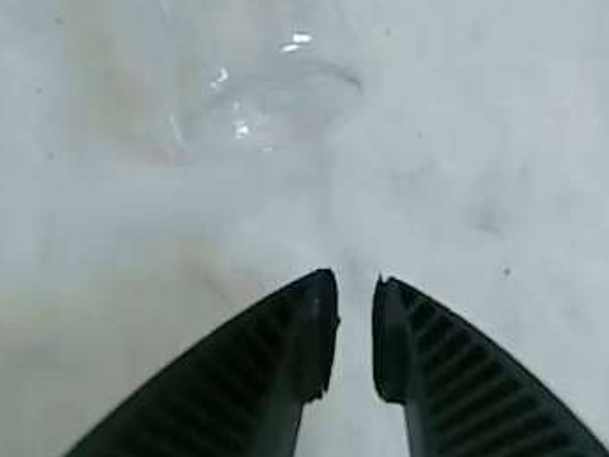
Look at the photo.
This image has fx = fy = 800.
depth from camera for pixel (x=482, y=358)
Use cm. 11.6 centimetres
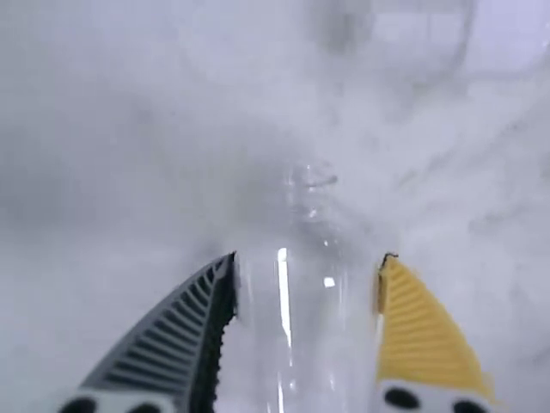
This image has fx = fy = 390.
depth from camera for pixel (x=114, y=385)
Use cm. 8.1 centimetres
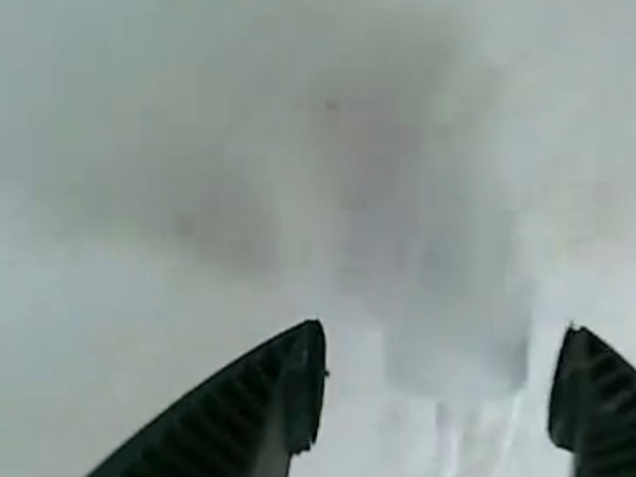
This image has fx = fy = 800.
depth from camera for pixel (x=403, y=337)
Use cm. 13.8 centimetres
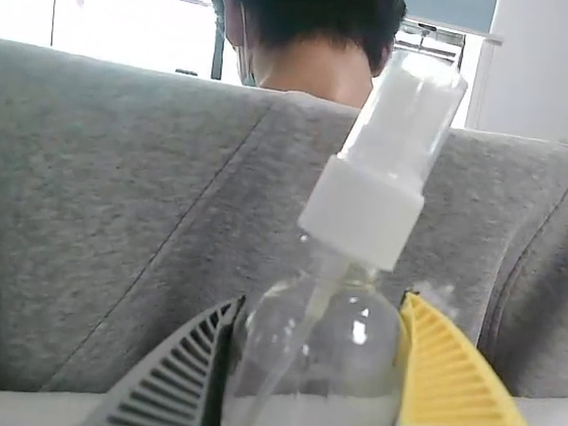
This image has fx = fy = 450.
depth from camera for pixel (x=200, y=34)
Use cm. 210.6 centimetres
